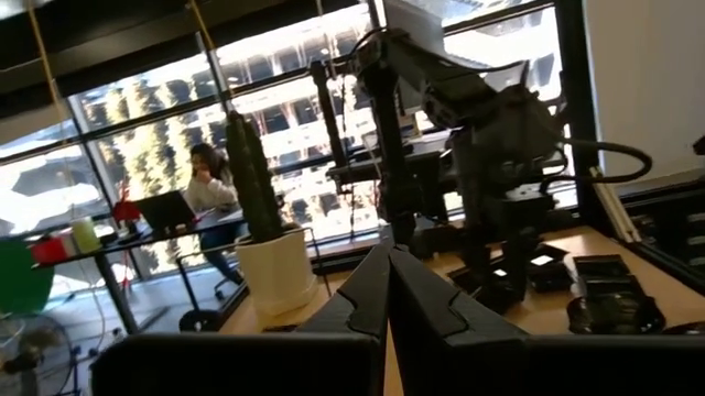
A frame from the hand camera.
**From the camera's point of view, is the point at column 274, row 80 more than 60 inches away?**
yes

**Find the depth of the point at column 463, row 281. A rough figure will do. Spell it out.**
twenty-four inches

**What is the depth value of the point at column 642, row 100? A rough figure will do. Spell it out.**
ninety inches

**Range to the point at column 507, row 142? A rough figure will do. Spell it out.**
fourteen inches

**Compute the depth of the point at column 573, row 108 in camera coordinates. A rough figure will do. Spell it out.**
twenty-five inches

**Judge whether the point at column 380, row 138 lies more than 10 inches away from the camera.**
yes

**So how far away from us is the point at column 93, row 232 in this picture? A rough figure will do. Spell it out.**
eighty-seven inches

